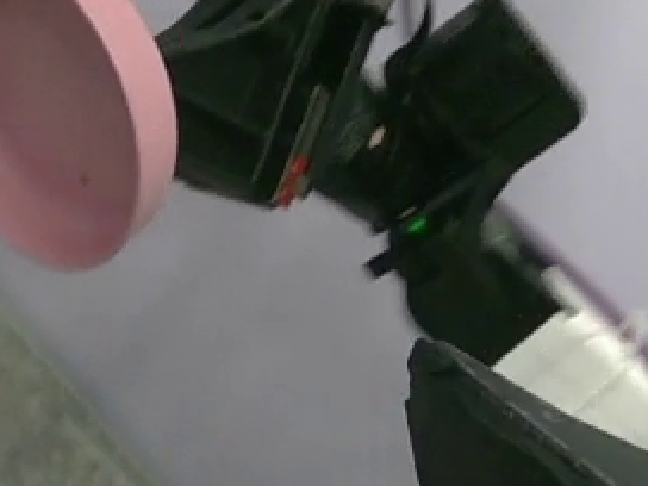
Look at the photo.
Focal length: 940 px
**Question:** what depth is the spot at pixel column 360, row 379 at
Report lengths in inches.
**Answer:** 35 inches.

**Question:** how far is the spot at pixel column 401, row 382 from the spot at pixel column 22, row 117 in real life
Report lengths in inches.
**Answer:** 25 inches.

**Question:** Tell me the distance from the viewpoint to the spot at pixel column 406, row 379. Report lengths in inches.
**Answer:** 35 inches.

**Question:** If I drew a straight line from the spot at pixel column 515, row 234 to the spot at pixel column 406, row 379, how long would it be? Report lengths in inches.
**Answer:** 16 inches.

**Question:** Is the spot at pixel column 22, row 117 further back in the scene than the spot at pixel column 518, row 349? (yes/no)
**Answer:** No.

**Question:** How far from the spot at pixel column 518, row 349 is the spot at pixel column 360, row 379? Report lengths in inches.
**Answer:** 18 inches.

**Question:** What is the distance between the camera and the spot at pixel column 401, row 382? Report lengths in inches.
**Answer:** 35 inches.

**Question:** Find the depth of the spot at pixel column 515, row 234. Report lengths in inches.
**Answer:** 19 inches.

